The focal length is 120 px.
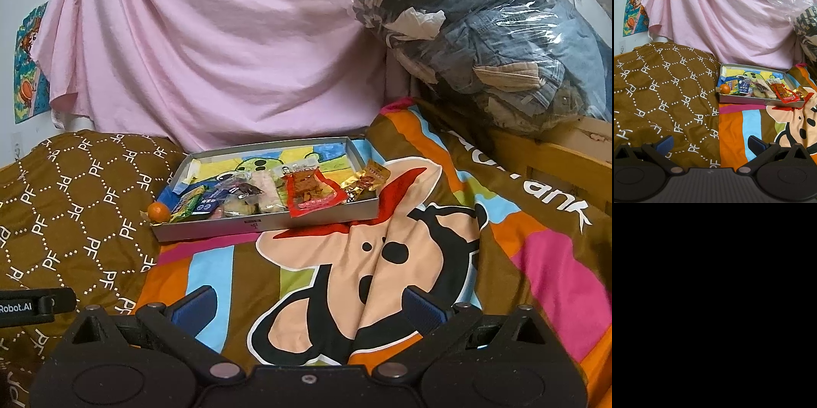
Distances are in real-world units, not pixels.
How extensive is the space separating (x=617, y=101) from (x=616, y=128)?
0.079 m

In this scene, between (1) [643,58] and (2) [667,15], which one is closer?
(1) [643,58]

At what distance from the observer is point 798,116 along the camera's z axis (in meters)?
0.361

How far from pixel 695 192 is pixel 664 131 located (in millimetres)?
213

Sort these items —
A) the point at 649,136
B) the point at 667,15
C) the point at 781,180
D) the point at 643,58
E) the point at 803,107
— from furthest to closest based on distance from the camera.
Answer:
the point at 667,15, the point at 803,107, the point at 643,58, the point at 649,136, the point at 781,180

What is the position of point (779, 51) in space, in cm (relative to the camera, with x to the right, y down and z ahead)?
(38.8, -30.4, 57.9)

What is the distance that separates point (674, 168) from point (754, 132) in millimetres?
301

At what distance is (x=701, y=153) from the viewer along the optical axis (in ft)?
0.783

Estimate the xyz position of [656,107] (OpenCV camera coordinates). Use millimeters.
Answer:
(-152, 14, 273)

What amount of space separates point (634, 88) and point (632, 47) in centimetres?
53.5

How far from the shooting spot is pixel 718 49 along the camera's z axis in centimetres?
53.5

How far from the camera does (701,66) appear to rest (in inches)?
16.89

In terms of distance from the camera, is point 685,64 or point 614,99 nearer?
point 614,99

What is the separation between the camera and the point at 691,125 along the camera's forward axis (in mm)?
307

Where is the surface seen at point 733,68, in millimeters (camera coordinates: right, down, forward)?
(89, -169, 565)

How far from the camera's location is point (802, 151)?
2.55 inches

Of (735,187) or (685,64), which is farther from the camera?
(685,64)

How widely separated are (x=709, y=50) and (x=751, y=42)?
0.747 ft

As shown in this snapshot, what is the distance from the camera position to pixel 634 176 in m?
0.039

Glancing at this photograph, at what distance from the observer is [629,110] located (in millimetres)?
212

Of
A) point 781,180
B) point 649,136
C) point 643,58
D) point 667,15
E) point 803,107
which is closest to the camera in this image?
point 781,180

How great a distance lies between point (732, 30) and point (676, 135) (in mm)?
553

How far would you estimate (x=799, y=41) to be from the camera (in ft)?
1.633
